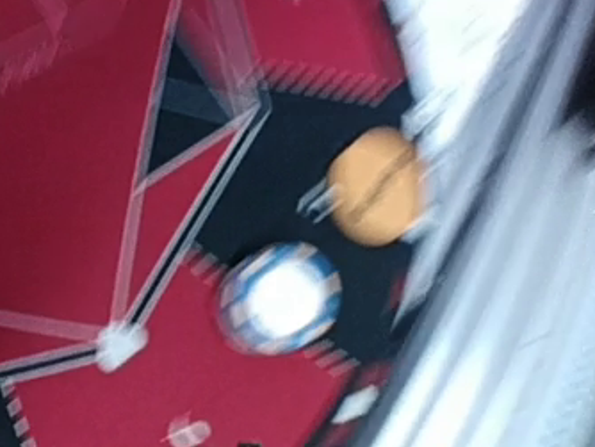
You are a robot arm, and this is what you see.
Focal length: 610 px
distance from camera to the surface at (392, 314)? Depth: 281 mm.
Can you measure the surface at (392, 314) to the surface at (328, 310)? Straight line: 35 mm.
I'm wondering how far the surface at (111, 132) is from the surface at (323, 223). About 101 mm, straight-line.
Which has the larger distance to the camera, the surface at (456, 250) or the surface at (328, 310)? The surface at (456, 250) is further.
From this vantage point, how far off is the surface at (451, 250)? It's about 310 mm away.
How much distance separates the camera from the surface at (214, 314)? Maybe 241 mm.
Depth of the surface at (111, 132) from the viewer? I'd estimate 237 mm.
